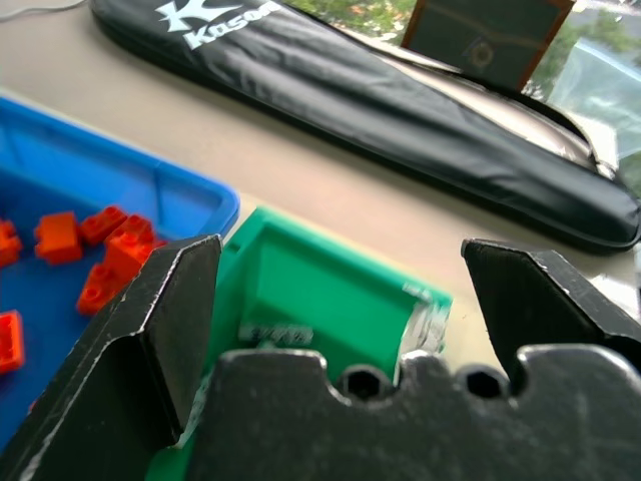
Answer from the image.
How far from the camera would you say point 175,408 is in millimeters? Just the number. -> 65
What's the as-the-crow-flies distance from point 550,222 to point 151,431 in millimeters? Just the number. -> 391
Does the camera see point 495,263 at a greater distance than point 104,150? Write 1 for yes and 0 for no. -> 0
